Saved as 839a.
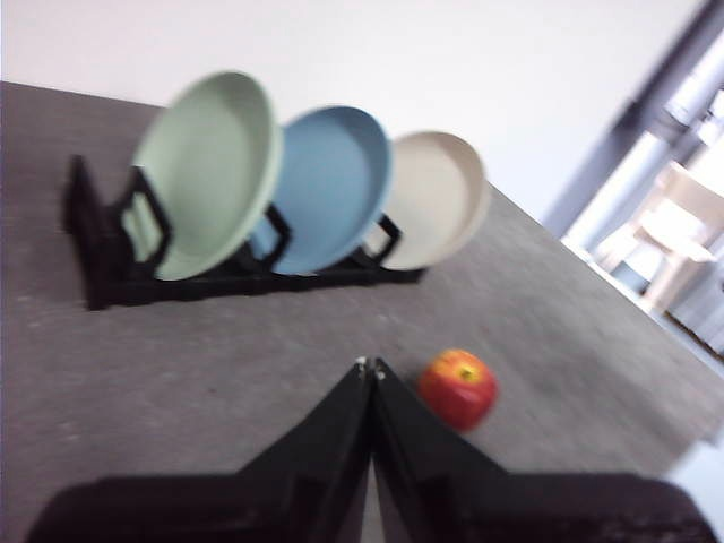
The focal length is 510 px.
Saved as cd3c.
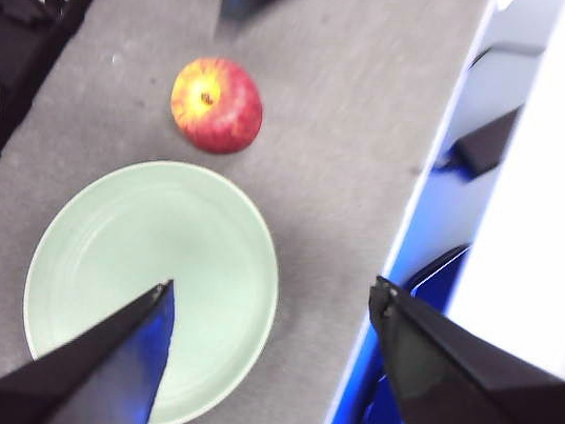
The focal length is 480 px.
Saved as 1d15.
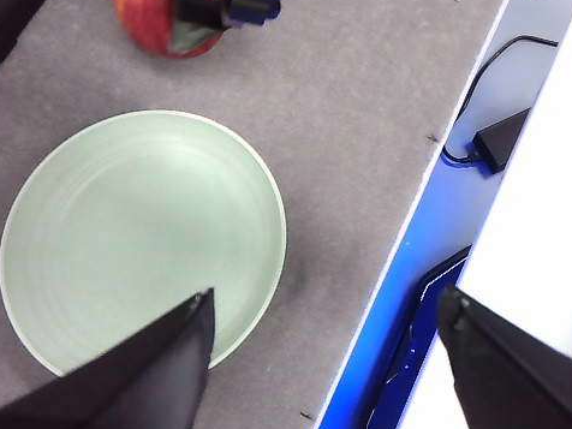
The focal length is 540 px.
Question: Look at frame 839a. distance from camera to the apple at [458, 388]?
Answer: Approx. 45.9 cm

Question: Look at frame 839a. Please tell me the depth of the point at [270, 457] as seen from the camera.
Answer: Approx. 8.4 cm

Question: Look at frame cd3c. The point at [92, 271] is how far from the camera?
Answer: Approx. 39.4 cm

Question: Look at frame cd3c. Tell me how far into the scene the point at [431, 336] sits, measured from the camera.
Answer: Approx. 9.7 cm

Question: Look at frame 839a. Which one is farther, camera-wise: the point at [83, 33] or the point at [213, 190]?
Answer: The point at [83, 33]

